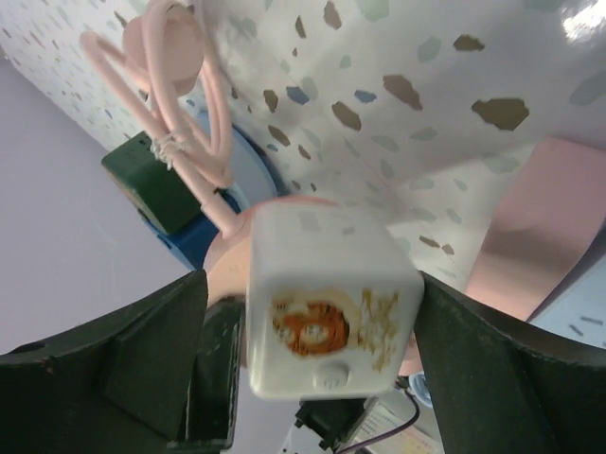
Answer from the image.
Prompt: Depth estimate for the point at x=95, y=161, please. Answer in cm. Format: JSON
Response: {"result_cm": 71.6}

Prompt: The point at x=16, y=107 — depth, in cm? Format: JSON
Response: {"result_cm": 66.7}

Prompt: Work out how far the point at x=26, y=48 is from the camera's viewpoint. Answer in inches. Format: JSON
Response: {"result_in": 19.2}

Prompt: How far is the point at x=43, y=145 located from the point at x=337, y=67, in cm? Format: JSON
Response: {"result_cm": 72.6}

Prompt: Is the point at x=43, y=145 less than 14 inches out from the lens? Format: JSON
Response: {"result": false}

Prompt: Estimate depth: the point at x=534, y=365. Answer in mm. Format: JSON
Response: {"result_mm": 65}

